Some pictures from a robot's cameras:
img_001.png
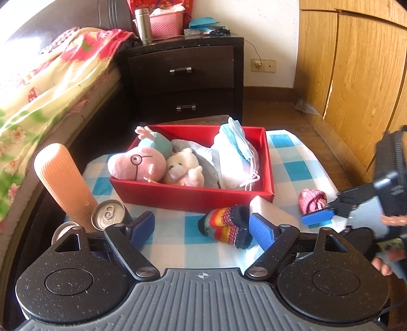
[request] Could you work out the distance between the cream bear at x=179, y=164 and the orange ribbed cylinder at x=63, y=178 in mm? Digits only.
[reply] 201
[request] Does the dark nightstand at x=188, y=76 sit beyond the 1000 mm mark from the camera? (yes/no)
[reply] No
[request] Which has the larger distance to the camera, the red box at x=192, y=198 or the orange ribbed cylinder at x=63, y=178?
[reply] red box
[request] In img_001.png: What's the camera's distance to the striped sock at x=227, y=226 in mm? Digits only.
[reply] 256
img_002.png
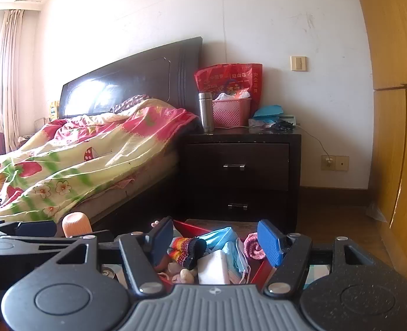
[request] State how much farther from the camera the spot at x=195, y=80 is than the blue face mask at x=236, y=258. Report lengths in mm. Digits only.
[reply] 731
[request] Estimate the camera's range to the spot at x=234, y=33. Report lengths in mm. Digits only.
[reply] 1112
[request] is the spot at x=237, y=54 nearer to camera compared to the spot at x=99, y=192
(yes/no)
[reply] No
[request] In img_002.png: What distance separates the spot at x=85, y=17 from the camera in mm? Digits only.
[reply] 1505
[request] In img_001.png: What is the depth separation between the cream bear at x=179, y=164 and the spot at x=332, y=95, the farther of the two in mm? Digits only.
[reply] 362
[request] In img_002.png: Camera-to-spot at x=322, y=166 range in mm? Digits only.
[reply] 1118
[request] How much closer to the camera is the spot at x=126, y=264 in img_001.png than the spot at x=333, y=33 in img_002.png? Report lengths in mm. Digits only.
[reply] 817
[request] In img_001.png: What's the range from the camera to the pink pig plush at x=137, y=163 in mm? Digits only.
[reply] 308
